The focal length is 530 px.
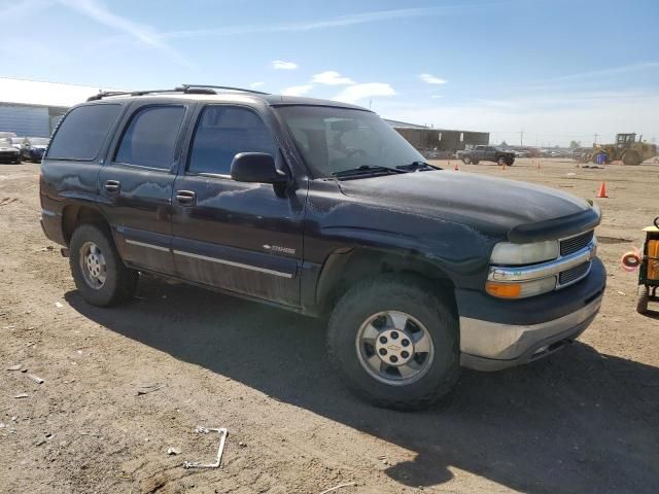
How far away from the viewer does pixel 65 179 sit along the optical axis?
5.16 metres

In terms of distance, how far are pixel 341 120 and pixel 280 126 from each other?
2.22ft

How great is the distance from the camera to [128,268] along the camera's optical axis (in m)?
4.96

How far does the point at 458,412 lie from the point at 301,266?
4.54 feet

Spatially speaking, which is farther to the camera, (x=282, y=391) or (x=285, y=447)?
(x=282, y=391)

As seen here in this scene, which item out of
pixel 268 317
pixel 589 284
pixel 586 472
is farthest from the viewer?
pixel 268 317

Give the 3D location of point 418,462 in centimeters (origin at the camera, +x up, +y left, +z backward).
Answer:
(-116, -48, -283)

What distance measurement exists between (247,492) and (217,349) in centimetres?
184

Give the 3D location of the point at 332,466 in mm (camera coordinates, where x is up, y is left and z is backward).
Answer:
(-1155, -14, -2773)

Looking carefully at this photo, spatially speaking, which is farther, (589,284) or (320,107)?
(320,107)

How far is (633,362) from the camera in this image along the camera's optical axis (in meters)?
4.05

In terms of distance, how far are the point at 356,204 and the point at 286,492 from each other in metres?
1.68

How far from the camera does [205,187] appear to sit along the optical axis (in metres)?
4.00

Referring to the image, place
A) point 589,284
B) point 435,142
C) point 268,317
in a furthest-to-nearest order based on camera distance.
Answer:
point 435,142 → point 268,317 → point 589,284

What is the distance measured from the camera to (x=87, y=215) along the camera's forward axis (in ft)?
17.1

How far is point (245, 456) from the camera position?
2836 millimetres

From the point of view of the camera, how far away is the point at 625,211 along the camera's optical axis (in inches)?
488

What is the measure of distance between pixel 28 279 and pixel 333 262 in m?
4.44

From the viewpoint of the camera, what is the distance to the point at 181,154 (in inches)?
167

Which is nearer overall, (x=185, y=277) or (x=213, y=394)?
(x=213, y=394)

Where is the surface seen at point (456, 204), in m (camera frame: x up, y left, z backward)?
(0.25, -0.75, -3.12)

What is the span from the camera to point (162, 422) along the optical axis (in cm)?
316

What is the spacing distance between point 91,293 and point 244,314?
61.0 inches
